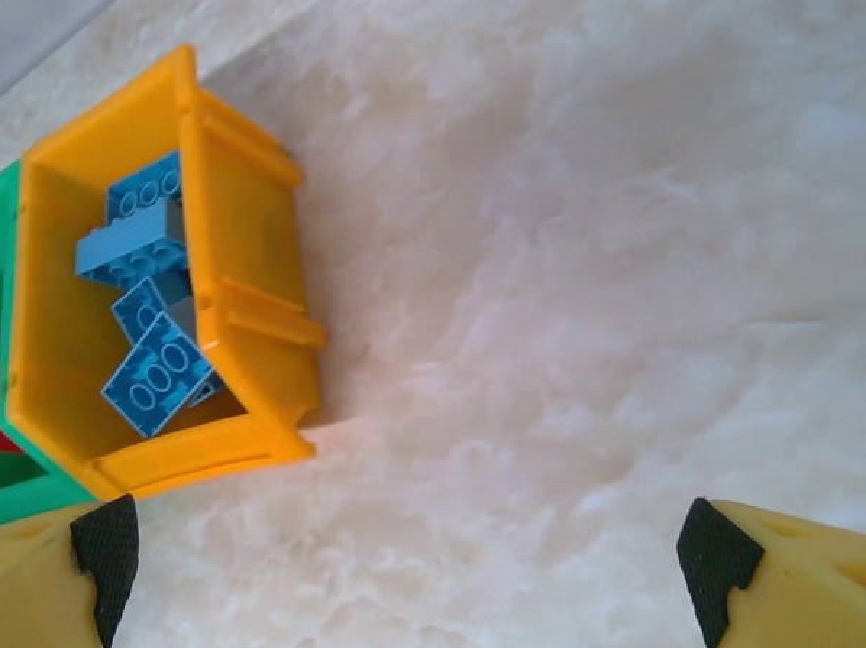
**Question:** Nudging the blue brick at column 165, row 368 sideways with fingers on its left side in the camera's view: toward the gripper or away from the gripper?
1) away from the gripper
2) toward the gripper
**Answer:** 2

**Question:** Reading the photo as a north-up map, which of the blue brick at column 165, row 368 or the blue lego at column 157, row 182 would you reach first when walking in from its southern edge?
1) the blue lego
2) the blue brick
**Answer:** 2

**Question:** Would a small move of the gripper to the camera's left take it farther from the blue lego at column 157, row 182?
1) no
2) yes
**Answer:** 1

